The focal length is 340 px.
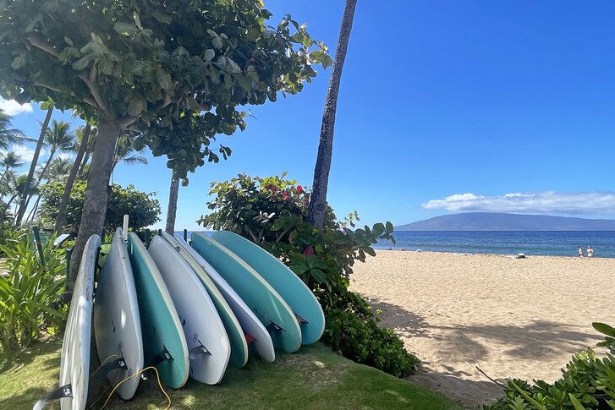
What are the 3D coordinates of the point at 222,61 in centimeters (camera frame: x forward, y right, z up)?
(314, -77, 131)

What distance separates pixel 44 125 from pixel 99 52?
15093 millimetres

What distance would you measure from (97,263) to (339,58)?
4441mm

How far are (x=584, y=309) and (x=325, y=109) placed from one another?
7394 mm

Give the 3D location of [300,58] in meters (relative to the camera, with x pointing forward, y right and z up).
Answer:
(4.24, -0.08, 1.80)

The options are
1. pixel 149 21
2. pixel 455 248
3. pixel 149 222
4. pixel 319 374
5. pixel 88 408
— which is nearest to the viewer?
pixel 88 408

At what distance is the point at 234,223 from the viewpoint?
5.27 metres

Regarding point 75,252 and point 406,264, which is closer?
point 75,252

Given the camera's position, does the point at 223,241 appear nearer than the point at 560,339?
Yes

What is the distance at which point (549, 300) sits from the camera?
8.77 metres

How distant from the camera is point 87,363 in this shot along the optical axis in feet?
6.00

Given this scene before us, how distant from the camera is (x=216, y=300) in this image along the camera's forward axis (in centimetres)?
254

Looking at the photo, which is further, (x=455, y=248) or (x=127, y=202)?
(x=455, y=248)

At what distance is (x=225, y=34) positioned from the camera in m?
3.74

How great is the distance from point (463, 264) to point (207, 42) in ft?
62.4

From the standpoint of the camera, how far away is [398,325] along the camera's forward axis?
20.0 feet

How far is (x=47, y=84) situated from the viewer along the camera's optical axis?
3419 millimetres

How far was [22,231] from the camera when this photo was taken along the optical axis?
978 centimetres

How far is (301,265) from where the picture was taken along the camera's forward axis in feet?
12.3

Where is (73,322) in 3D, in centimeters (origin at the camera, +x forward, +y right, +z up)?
(219, -149, -75)

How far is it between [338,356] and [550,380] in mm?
2660

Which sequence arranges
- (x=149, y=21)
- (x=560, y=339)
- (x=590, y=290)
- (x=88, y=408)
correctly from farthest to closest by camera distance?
(x=590, y=290), (x=560, y=339), (x=149, y=21), (x=88, y=408)

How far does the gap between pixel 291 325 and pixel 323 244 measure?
5.15ft
